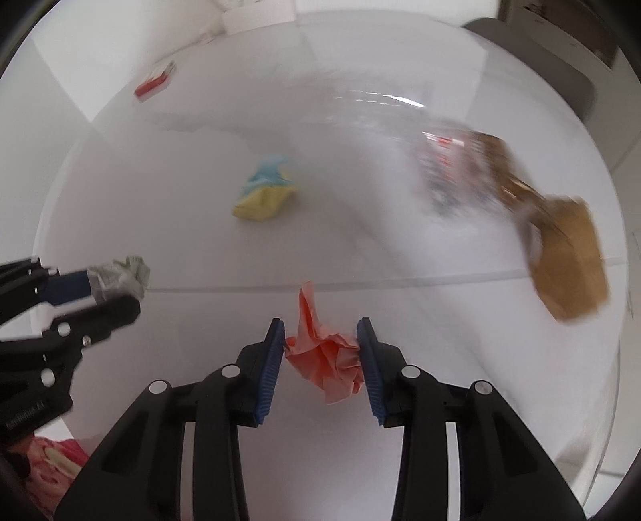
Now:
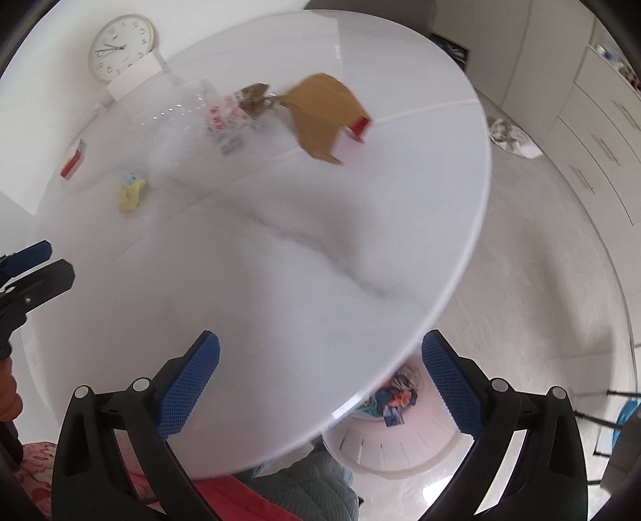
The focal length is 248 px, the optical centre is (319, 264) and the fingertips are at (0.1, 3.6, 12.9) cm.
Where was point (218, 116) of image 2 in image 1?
[446, 158]
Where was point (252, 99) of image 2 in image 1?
[494, 169]
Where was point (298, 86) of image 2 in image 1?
[569, 207]
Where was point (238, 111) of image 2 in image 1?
[480, 175]
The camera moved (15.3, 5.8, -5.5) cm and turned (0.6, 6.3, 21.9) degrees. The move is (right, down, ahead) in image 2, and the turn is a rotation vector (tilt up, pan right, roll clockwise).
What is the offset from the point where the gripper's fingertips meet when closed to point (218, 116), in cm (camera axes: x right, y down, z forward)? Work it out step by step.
In image 1: (446, 158)
Lens distortion: too large to triangulate
Estimated depth ≈ 22.1 cm
Right of the camera ≈ -11.1 cm
Down from the camera ≈ -16.4 cm
Offset = (right, down, depth) − fingertips = (-11.1, -16.4, 22.1) − (0.1, 3.6, 12.9) = (-11.2, -20.0, 9.2) cm
Between the fingers? no
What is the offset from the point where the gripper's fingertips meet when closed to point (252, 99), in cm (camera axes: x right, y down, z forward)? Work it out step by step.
In image 1: (494, 169)
Lens distortion: too large to triangulate
Estimated depth ≈ 20.1 cm
Right of the camera ≈ -6.7 cm
Down from the camera ≈ -16.6 cm
Offset = (right, down, depth) − fingertips = (-6.7, -16.6, 20.1) − (0.1, 3.6, 12.9) = (-6.8, -20.2, 7.2) cm
Between the fingers? no
